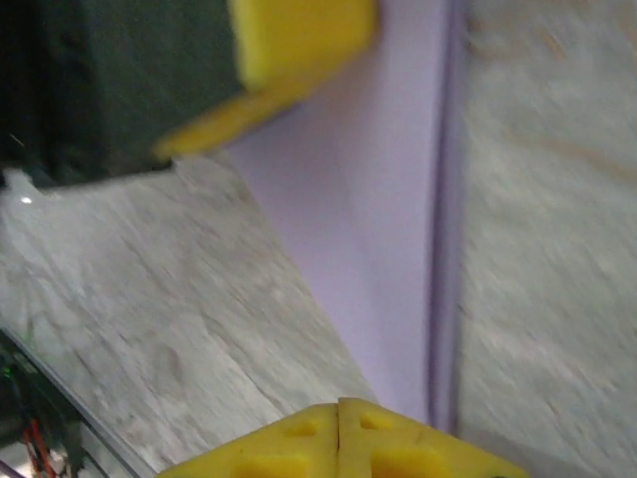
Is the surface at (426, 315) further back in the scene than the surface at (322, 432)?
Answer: Yes.
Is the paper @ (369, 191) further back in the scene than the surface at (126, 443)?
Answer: No.
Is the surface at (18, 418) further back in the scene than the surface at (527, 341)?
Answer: Yes.
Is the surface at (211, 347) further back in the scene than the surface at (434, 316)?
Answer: Yes.
